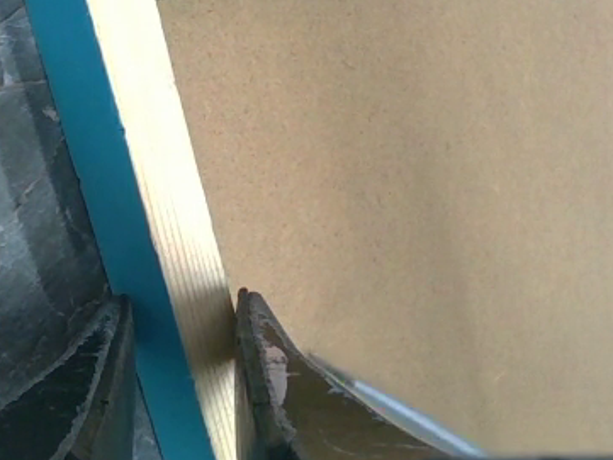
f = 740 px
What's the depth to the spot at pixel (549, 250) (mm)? 278
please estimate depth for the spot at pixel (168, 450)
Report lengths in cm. 15.5
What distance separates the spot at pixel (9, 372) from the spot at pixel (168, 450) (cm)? 4.1
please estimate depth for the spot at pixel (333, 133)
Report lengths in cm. 18.2
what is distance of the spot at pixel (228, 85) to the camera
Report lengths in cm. 15.4
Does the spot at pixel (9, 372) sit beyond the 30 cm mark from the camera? No
